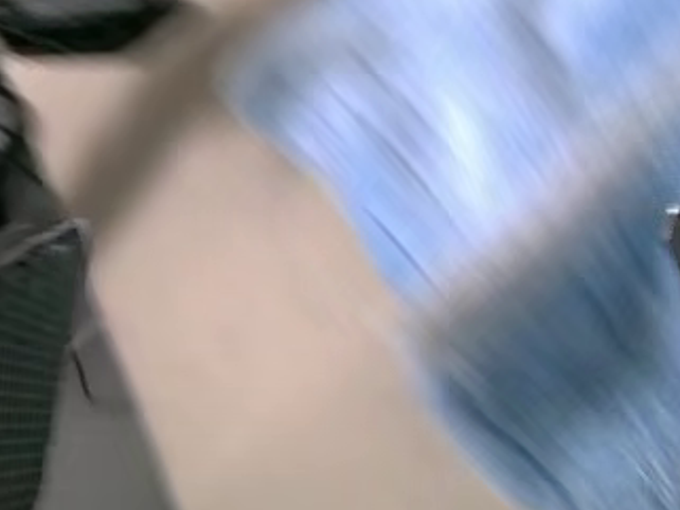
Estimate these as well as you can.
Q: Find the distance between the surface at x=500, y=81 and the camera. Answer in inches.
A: roughly 7.6 inches
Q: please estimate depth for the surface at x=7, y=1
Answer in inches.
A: roughly 10.5 inches
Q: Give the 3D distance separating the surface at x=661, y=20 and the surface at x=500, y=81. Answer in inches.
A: roughly 1.5 inches
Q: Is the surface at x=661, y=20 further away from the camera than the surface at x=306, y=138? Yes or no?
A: no
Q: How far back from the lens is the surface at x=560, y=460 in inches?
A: roughly 5.2 inches
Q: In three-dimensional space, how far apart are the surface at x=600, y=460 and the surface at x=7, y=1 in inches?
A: roughly 9.2 inches
